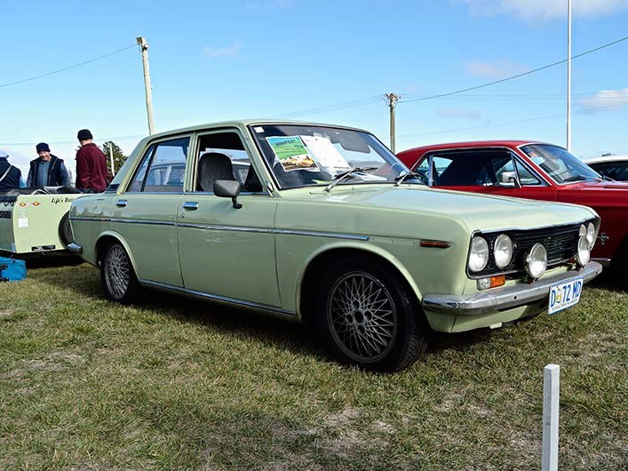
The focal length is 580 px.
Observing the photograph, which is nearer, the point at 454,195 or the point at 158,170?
the point at 454,195

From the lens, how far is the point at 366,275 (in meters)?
3.47

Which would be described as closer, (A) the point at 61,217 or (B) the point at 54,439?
(B) the point at 54,439

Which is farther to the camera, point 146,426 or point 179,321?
point 179,321

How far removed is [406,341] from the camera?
3337mm

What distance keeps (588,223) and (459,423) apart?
6.54 ft

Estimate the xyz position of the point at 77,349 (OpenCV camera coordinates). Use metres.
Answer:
(-1.71, 0.83, 4.24)

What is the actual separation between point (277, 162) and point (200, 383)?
5.39 feet

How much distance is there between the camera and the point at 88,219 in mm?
5860

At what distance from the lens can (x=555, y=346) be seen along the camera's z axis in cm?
394

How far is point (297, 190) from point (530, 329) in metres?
2.04

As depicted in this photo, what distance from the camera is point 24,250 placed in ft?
25.5

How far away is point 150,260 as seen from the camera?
5057 millimetres

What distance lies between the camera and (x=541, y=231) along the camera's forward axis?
3.50 m

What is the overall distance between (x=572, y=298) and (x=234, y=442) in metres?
2.25

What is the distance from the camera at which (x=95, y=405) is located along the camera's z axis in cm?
317

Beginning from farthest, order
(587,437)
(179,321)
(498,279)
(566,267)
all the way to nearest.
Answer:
(179,321) > (566,267) > (498,279) > (587,437)

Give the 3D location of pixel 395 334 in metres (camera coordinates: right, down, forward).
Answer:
(0.48, 0.58, 3.38)

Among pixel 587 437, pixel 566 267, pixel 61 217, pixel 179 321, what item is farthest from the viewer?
pixel 61 217

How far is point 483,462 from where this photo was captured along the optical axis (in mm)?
2496

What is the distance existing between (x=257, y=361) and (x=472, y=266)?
156cm

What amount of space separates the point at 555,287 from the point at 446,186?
343 centimetres

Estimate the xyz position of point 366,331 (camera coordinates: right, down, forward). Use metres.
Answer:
(0.32, 0.59, 3.55)
